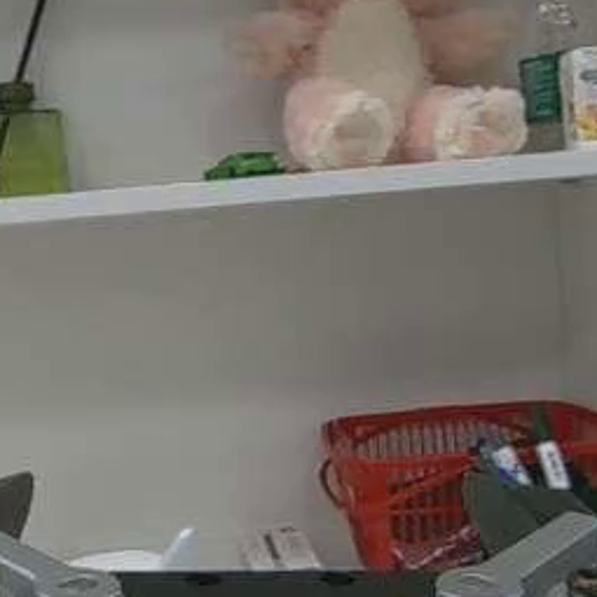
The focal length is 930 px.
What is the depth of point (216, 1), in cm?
88.2
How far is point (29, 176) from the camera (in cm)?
84.4
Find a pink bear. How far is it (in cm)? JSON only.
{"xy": [368, 33], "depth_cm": 77.4}
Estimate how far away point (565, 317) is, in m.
0.898
